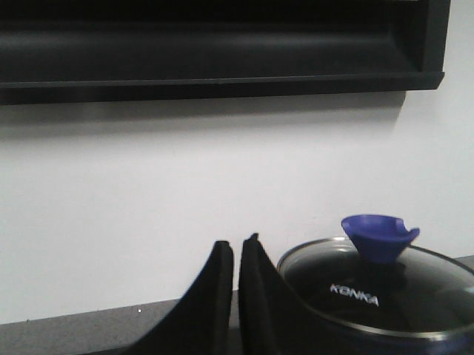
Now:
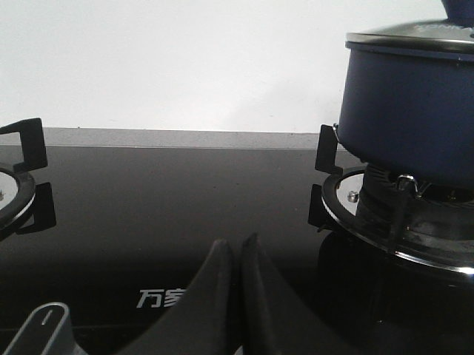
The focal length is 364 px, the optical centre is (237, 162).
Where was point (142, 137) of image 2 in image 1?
[95, 327]
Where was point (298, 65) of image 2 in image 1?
[245, 226]
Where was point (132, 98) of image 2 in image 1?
[83, 282]
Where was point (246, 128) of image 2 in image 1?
hidden
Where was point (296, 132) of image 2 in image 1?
hidden
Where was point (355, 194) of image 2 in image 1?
out of view
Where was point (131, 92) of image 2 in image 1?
[82, 277]
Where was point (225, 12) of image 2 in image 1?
[170, 192]
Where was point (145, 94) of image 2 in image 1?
[96, 276]
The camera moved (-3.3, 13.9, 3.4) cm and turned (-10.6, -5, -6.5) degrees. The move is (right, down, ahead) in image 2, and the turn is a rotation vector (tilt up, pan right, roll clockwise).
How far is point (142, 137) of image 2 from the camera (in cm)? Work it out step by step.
In image 1: (95, 327)
Lens distortion: small
Without the rotation = (95, 327) rotated by (10.6, 5, 6.5) degrees = (125, 234)
Disparity in y = 234 - 137 = 97 px
Pixels from centre = 234 - 162 = 72 px
Depth = (focal length * move down - pixels from centre * move ahead) / disparity = (364 * 13.9 - 72 * 3.4) / 97 = (5059.6 - 244.8) / 97 = 4814.8 / 97 = 49.6 cm
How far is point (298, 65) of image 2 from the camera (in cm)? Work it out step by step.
In image 1: (245, 226)
Lens distortion: small
Without the rotation = (245, 226) rotated by (10.6, 5, 6.5) degrees = (273, 161)
Disparity in y = 161 - 65 = 96 px
Pixels from centre = 161 - 162 = -1 px
Depth = (focal length * move down - pixels from centre * move ahead) / disparity = (364 * 13.9 - (-1) * 3.4) / 96 = (5059.6 - (-3.4)) / 96 = 5063 / 96 = 52.7 cm
